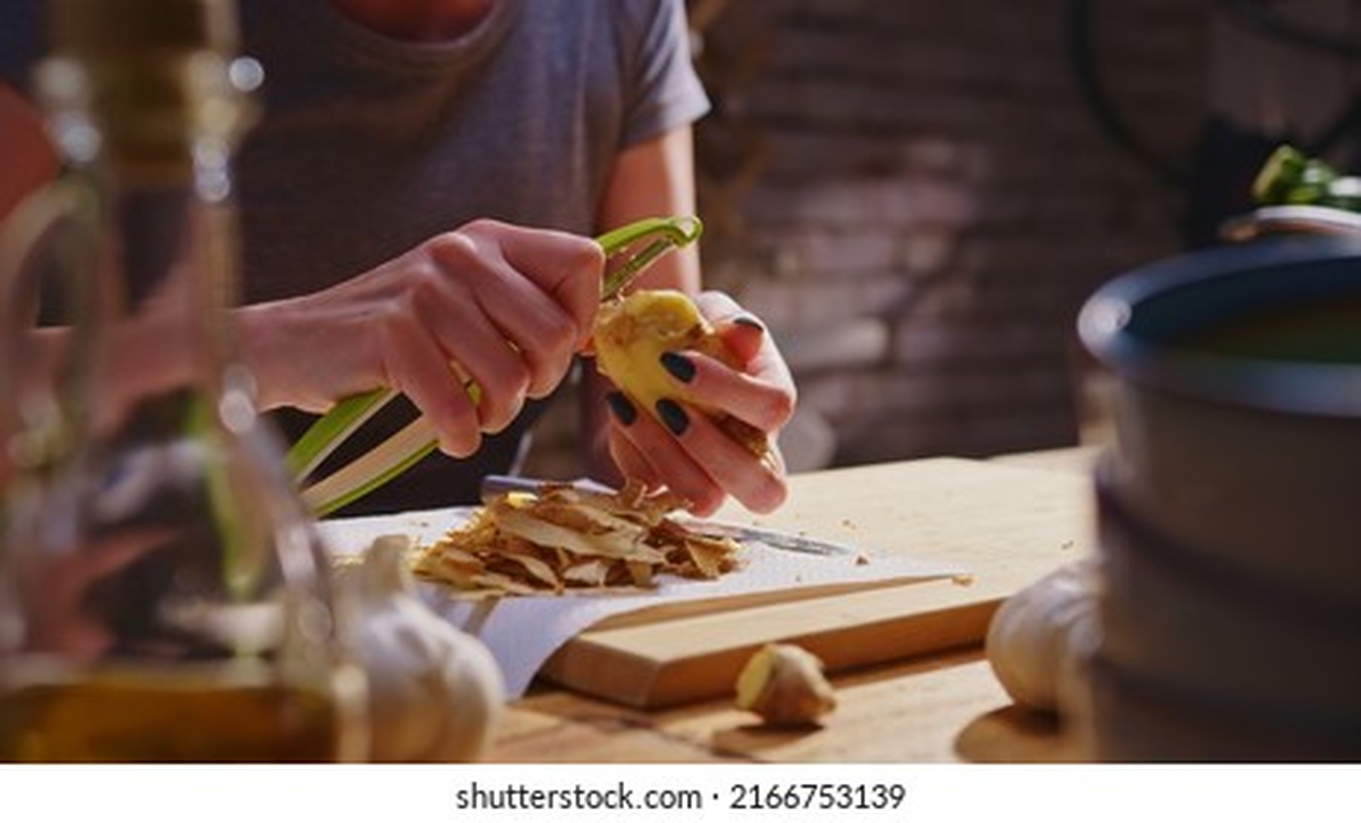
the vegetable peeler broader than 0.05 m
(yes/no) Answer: no
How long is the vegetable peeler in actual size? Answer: My estimate is 0.204 m.
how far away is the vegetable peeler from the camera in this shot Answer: The vegetable peeler sits about 1.291 m away.
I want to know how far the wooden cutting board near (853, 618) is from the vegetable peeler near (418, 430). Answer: I get 0.250 m.
